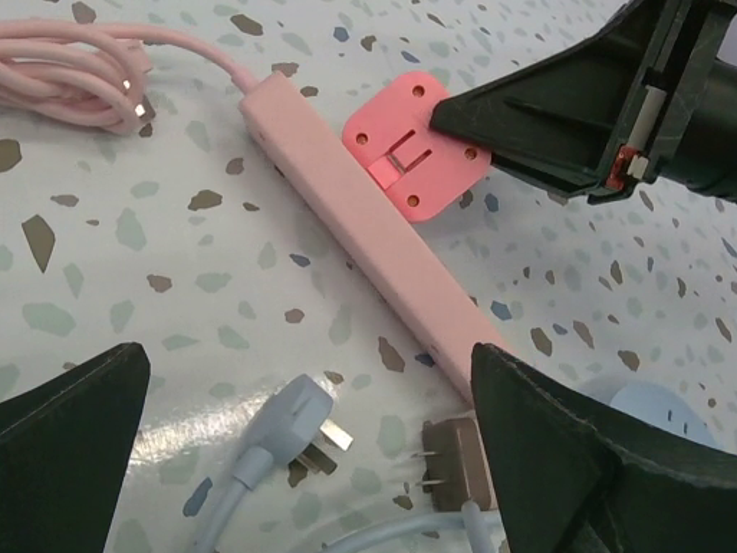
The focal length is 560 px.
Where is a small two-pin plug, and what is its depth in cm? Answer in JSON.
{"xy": [456, 460], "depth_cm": 25.5}
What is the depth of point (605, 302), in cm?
38.8
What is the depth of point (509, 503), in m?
0.12
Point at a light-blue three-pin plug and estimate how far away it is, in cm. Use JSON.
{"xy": [298, 424], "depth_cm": 23.0}
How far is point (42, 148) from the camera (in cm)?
25.6
